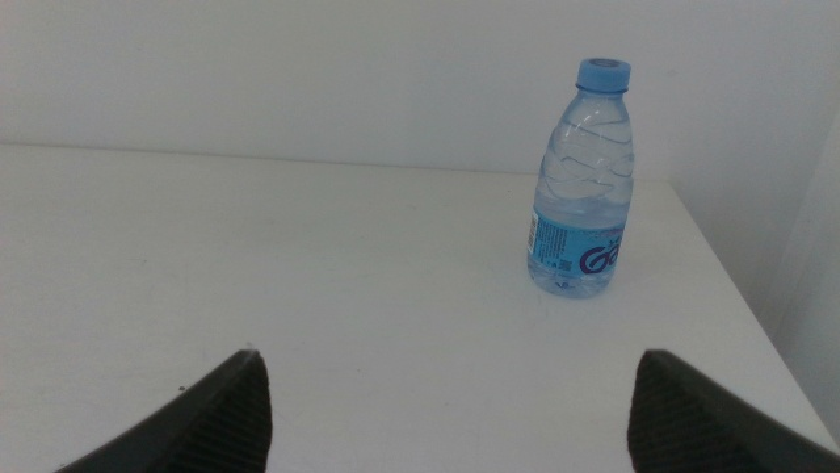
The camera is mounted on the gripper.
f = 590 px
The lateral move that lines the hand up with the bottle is 98 mm right.
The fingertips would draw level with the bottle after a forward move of 275 mm.
